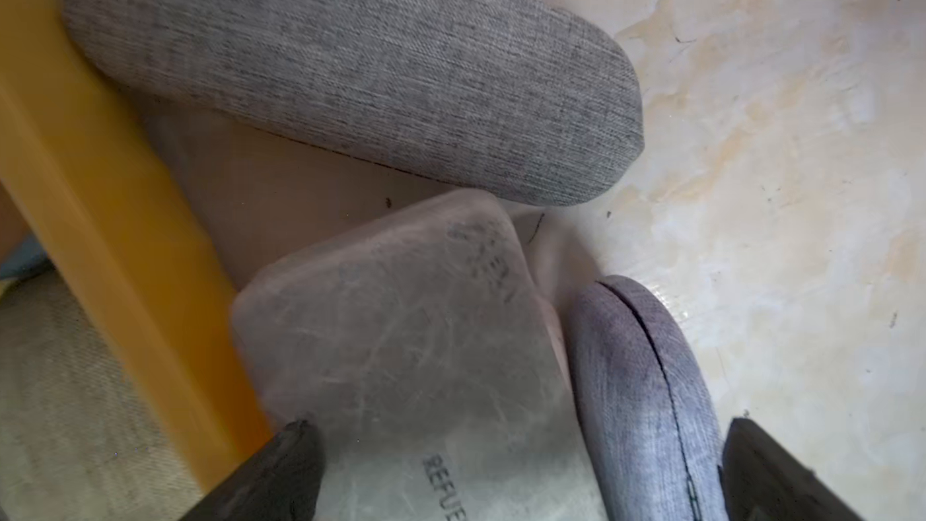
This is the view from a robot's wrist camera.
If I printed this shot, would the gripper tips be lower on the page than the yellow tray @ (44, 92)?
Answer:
Yes
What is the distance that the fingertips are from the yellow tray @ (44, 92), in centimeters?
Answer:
About 11.8 centimeters
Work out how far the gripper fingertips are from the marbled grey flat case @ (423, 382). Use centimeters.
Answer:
About 2.4 centimeters
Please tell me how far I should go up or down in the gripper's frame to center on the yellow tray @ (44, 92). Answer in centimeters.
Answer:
6.6 centimeters up
